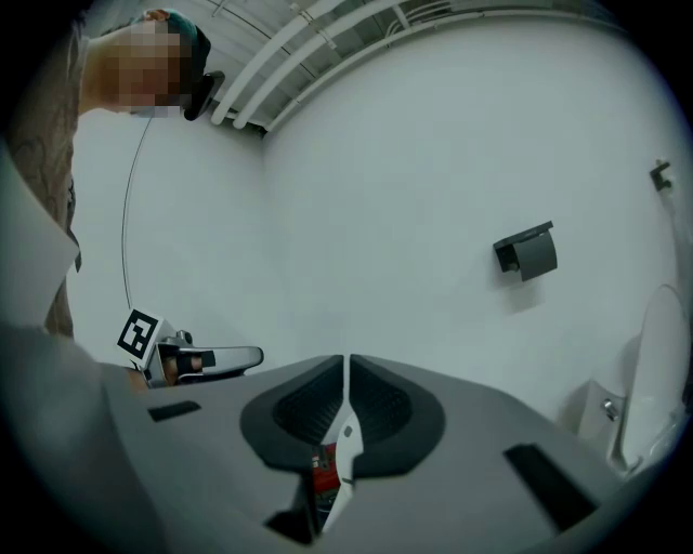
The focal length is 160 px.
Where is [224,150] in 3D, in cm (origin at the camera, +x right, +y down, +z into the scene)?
(-84.6, -88.7, 83.1)

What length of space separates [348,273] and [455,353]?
518 millimetres

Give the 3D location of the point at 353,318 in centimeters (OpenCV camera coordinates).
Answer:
(4.2, 18.7, 68.7)

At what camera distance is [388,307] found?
606mm

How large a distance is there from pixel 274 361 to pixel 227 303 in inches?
14.84

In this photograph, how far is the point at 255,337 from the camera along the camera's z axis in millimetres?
717

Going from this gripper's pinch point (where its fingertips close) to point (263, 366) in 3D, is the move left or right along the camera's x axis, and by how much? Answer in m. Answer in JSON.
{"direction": "left", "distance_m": 0.387}

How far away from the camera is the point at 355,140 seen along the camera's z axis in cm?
67.4

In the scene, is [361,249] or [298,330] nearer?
[361,249]

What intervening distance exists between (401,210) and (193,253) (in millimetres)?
916

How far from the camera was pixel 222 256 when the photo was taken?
70.3cm

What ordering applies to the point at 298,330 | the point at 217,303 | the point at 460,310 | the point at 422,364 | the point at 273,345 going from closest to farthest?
the point at 460,310, the point at 422,364, the point at 217,303, the point at 273,345, the point at 298,330

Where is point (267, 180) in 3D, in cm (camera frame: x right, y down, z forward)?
(-57.8, -72.8, 107.4)

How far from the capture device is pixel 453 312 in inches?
18.97

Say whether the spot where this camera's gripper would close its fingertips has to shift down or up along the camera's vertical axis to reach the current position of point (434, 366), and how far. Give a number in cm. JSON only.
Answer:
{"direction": "down", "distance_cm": 28.0}

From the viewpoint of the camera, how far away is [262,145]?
1.180m

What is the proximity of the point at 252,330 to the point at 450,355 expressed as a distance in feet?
2.815

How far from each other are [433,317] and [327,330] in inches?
18.88

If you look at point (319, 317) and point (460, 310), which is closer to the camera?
point (460, 310)

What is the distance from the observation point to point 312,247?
0.816 meters

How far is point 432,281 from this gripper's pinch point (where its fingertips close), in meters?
0.520

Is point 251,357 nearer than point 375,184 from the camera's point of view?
Yes

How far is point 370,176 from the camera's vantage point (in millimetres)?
637

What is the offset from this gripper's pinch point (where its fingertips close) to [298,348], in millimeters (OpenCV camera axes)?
(-257, 375, 773)

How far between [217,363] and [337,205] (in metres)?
0.739

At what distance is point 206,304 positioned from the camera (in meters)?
0.578

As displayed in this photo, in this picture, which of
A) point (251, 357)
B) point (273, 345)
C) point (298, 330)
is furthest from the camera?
point (298, 330)
